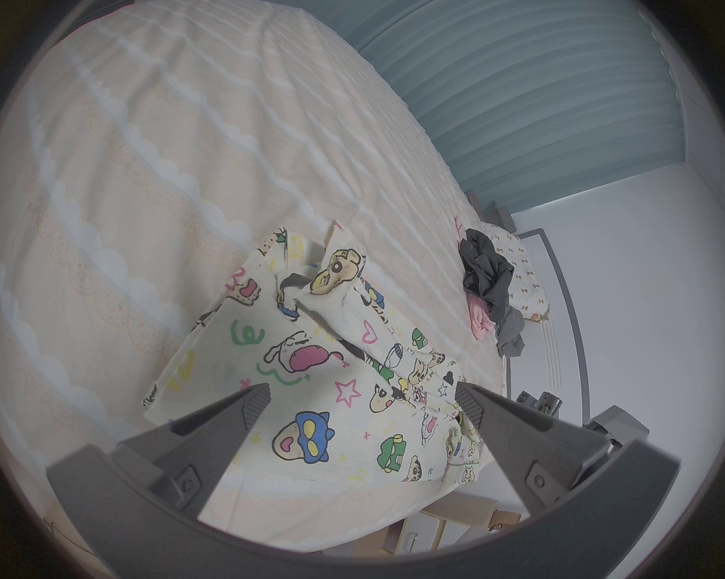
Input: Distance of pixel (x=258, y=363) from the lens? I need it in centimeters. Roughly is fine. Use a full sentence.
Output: The range from the camera to pixel (x=258, y=363) is 11 centimeters.
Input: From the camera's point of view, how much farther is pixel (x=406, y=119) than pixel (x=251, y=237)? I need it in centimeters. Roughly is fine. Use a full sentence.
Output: Along the optical axis, pixel (x=406, y=119) is offset behind pixel (x=251, y=237) by 50 centimeters.
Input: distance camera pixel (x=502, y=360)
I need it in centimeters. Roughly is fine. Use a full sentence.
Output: In camera coordinates, pixel (x=502, y=360) has a depth of 89 centimeters.
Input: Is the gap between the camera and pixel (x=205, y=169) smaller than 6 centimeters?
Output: no
